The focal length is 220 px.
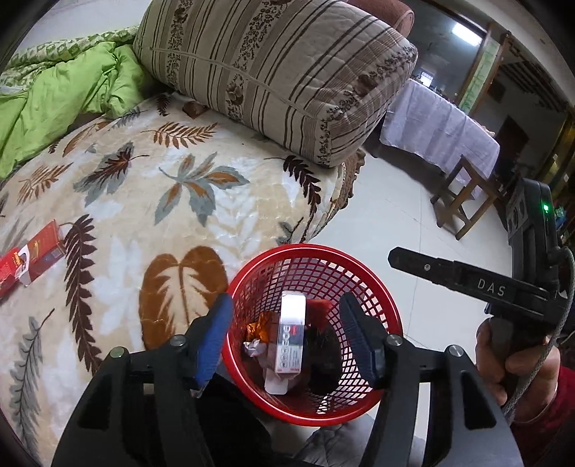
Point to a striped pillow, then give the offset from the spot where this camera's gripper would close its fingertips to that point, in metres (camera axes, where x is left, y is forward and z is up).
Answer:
[273,72], offset (0.024, 0.195, 0.347)

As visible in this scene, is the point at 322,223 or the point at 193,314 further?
the point at 322,223

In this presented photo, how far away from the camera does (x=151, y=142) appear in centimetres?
35.9

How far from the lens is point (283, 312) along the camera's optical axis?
0.831ft

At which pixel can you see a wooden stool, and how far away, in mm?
(464, 198), 1133 mm

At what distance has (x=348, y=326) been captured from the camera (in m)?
0.102

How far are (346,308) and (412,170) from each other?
7.005 ft

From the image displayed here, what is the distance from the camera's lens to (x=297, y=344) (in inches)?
9.47

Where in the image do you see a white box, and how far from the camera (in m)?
(291, 334), 0.244 m

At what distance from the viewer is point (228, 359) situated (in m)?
0.169

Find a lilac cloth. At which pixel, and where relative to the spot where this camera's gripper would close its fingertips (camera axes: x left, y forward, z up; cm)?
(442, 126), offset (-120.1, 109.0, 90.9)

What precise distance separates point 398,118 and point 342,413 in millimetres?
1828

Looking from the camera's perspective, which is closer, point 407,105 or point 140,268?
point 140,268

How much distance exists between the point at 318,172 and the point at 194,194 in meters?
0.243

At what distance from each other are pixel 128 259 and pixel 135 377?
0.189 metres

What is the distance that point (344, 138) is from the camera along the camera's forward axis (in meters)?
0.341

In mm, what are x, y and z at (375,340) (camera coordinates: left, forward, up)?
(-36, 78, -41)

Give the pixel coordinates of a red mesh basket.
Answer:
[381,298]

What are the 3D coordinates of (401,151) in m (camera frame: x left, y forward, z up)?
(-1.220, 1.981, 0.939)

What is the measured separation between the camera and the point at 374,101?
0.291 metres

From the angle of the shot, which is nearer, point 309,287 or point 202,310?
point 202,310

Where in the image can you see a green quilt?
(54, 90)

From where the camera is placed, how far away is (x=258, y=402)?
0.147 meters
